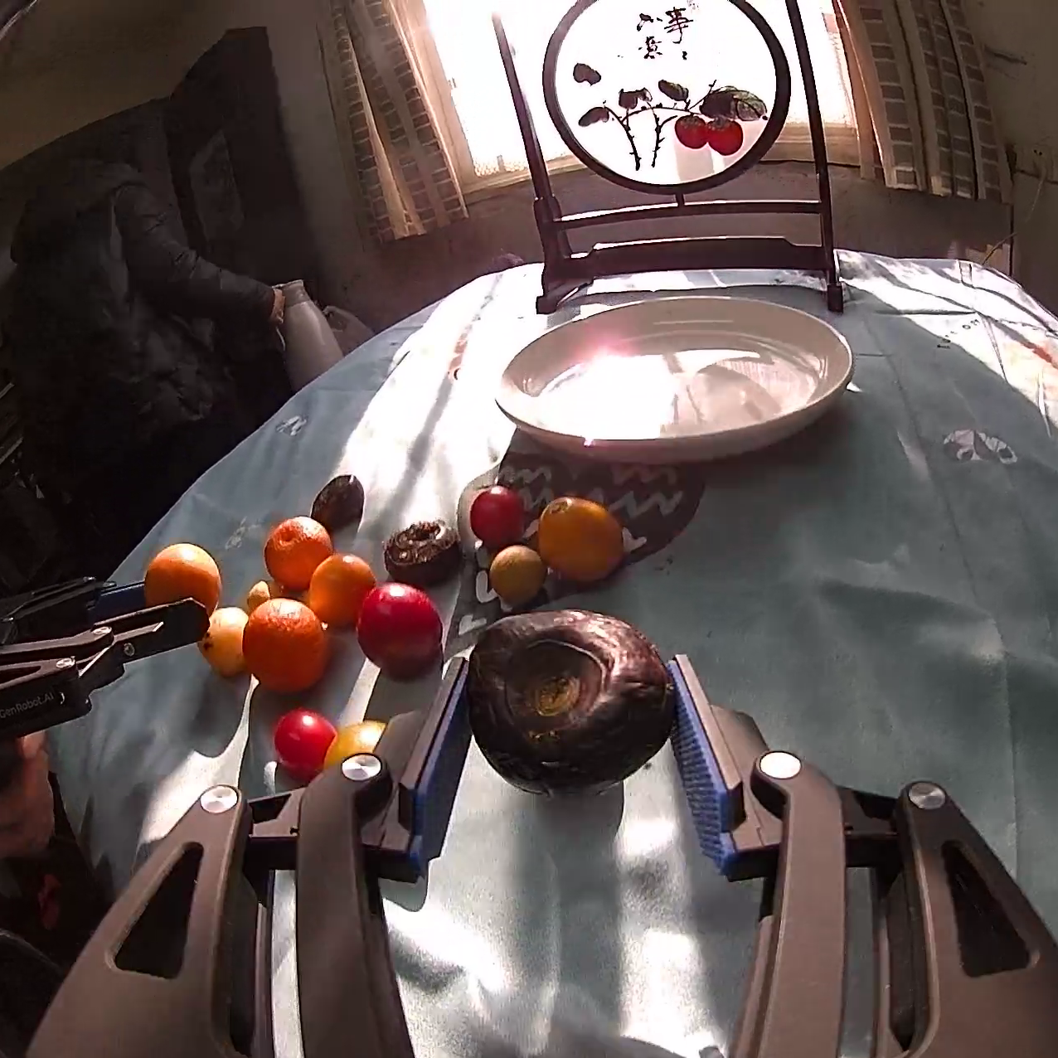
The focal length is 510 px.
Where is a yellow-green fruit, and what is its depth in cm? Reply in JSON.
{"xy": [518, 570], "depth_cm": 22.7}
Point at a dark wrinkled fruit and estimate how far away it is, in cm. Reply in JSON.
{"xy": [338, 507], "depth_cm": 31.8}
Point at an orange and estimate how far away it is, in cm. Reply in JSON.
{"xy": [288, 645], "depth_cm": 20.4}
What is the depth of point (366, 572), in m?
0.250
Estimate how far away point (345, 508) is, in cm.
32.1
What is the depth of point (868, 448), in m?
0.262
